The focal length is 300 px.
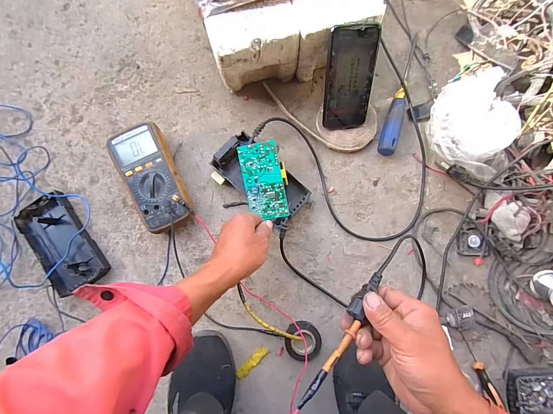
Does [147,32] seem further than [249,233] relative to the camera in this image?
Yes

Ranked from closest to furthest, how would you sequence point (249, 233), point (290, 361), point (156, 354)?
point (156, 354), point (249, 233), point (290, 361)

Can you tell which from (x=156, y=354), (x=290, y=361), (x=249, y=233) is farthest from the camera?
(x=290, y=361)

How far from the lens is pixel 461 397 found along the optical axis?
0.272 meters

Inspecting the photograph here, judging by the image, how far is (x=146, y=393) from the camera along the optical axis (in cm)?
28.5

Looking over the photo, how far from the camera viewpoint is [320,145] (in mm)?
562

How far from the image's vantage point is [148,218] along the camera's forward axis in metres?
0.497

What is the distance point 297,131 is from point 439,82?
0.294 m

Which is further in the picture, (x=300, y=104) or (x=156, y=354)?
(x=300, y=104)

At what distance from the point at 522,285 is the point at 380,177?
0.331 metres

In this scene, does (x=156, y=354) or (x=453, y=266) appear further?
(x=453, y=266)

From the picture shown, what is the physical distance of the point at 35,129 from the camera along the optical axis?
54.8cm

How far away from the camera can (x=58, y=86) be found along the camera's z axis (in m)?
0.555

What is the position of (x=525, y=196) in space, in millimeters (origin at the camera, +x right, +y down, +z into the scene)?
(462, -19, 555)

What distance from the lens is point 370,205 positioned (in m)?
0.563

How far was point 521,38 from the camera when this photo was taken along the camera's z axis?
1.819 ft

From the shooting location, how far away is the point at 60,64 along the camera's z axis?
55.9 cm

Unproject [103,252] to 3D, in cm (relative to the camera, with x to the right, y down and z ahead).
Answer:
(-30.6, 8.1, 52.9)

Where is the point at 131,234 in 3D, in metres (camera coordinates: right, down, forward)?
(-0.261, 0.050, 0.538)

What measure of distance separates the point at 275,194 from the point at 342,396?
13.38 inches

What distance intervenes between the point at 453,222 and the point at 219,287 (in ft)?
1.531

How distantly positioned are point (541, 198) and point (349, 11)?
473 mm

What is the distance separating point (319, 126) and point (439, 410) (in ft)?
1.461
